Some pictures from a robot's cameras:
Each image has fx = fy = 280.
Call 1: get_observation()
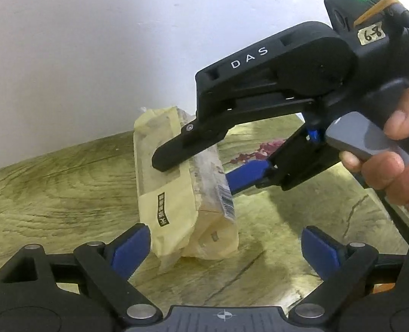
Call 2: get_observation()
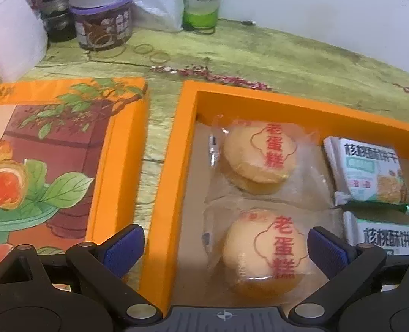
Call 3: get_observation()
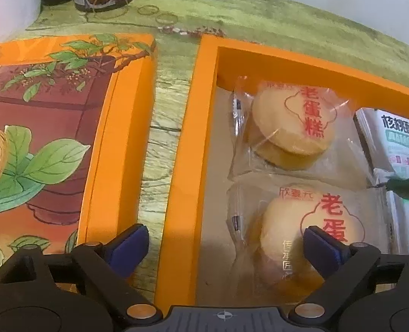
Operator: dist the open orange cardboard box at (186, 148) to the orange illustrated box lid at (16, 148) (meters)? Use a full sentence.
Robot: The distance from the open orange cardboard box at (186, 148) to the orange illustrated box lid at (16, 148) is 0.13 m.
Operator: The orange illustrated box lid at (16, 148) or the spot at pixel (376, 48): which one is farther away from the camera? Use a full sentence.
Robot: Of the orange illustrated box lid at (16, 148) and the spot at pixel (376, 48), the more distant from the viewpoint is the spot at pixel (376, 48).
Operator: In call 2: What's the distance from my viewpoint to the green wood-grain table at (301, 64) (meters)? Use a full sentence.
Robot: The camera depth at the green wood-grain table at (301, 64) is 0.43 m.
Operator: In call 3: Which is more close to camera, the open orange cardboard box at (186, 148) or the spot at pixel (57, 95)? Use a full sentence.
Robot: Comparing the open orange cardboard box at (186, 148) and the spot at pixel (57, 95), the smaller distance from the camera belongs to the open orange cardboard box at (186, 148).
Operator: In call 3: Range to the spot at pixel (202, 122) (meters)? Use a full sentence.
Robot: Looking through the camera, the spot at pixel (202, 122) is about 0.18 m away.
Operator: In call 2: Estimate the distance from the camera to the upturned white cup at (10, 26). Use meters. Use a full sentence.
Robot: From the lens, the upturned white cup at (10, 26) is about 0.31 m away.
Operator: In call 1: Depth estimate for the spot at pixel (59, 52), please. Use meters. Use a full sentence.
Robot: The camera sees the spot at pixel (59, 52) at a depth of 0.18 m.
